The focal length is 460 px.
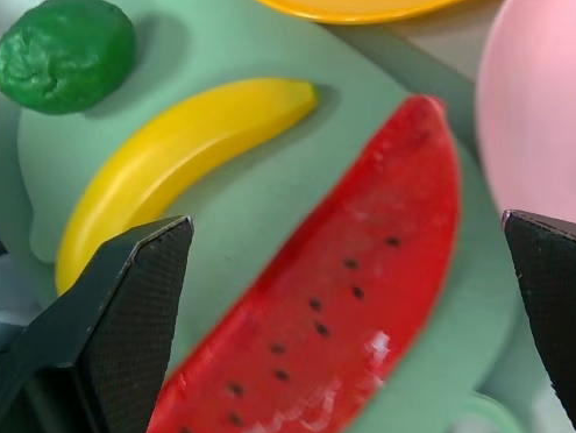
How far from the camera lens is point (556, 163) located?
165 millimetres

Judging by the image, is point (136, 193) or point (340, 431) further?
point (136, 193)

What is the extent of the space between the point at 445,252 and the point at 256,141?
0.096 m

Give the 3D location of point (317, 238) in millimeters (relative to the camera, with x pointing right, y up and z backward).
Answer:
(11, -8, -167)

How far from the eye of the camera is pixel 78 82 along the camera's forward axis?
22.2cm

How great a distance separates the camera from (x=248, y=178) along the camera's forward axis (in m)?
0.218

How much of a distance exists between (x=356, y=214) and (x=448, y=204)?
0.031 m

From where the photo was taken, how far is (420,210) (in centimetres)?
15.1

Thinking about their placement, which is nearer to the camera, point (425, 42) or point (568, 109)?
point (568, 109)

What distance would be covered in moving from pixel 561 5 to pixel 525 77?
0.106 ft

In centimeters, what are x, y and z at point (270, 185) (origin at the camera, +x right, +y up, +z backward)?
(-0.8, 1.5, -21.4)

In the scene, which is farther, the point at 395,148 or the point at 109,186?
the point at 109,186

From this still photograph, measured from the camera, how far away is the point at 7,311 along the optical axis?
1.291ft

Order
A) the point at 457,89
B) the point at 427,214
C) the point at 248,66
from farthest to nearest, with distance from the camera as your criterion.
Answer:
the point at 248,66, the point at 457,89, the point at 427,214

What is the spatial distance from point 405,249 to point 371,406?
6.7 centimetres

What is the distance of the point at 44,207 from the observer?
256 mm

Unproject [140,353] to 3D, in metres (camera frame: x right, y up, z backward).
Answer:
(-0.023, -0.021, -0.074)

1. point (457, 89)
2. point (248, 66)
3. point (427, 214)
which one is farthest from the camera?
point (248, 66)

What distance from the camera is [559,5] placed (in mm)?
171

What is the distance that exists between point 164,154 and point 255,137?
41 millimetres

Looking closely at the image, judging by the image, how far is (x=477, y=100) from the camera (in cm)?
16.1

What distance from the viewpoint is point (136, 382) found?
7.3 cm

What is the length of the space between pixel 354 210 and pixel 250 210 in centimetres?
6.8
